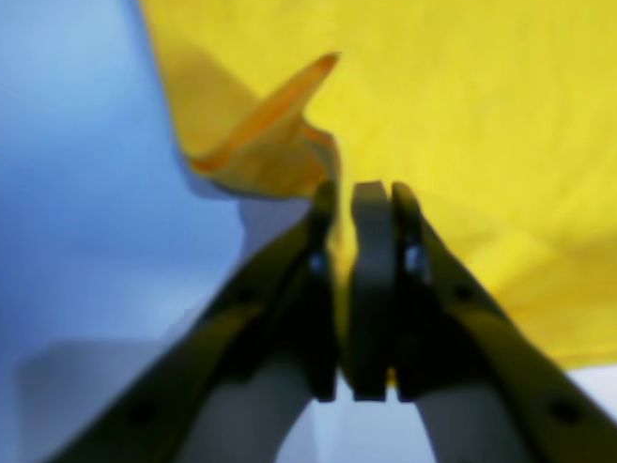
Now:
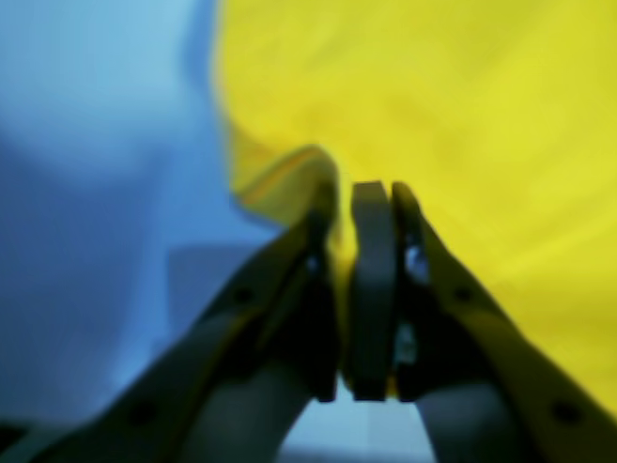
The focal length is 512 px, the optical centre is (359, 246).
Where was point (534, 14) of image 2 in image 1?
hidden
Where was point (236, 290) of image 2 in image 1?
on the gripper
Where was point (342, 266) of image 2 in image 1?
moved
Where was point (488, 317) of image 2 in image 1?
on the gripper
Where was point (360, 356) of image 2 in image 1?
on the gripper
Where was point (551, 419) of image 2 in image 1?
on the gripper
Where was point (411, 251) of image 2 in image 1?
on the gripper
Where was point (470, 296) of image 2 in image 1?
on the gripper
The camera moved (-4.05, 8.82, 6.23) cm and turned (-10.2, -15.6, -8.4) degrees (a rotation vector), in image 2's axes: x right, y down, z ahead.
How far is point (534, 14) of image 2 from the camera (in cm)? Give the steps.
Same point in image 1: hidden, so can't triangulate
Depth ≈ 14.3 cm
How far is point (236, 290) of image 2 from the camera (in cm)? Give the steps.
Same point in image 1: it moves with the camera, so can't triangulate
Depth ≈ 8.8 cm
